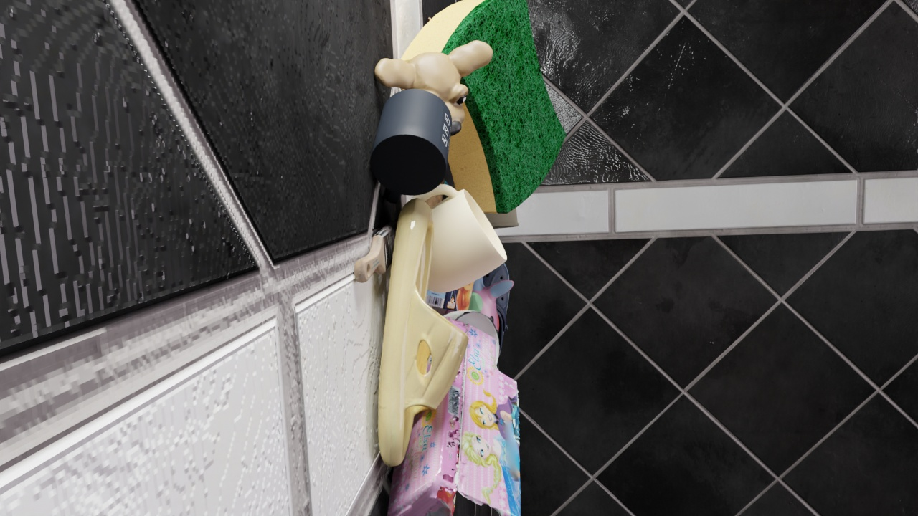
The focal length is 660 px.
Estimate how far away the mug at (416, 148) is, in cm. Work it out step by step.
Endpoints: (411, 89), (411, 196)
Real span ≈ 10.5 cm
Apparent span = 196 - 89 = 107 px
Distance = focal length * real span / apparent span = 660 * 10.5 / 107 = 64.8 cm
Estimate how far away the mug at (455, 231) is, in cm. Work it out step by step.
Endpoints: (431, 190), (472, 282)
Real span ≈ 11.4 cm
Apparent span = sqrt((472 - 431)^2 + (282 - 190)^2) = 101 px
Distance = focal length * real span / apparent span = 660 * 11.4 / 101 = 74.5 cm
